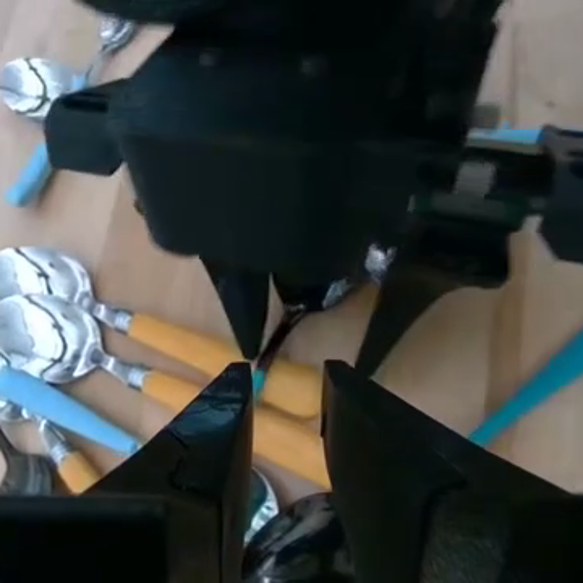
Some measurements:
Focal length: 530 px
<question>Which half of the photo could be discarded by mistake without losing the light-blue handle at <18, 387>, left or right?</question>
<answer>right</answer>
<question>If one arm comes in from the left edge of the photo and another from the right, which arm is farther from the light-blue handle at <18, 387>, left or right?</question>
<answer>right</answer>
